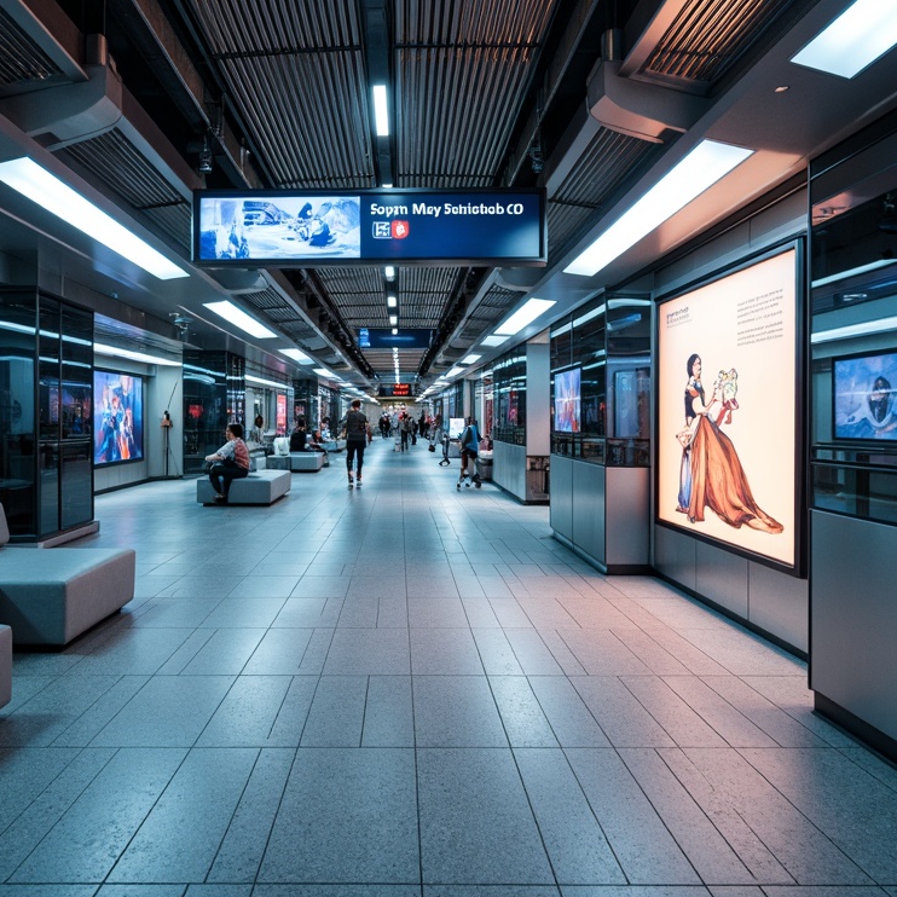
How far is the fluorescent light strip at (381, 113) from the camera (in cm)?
443.8
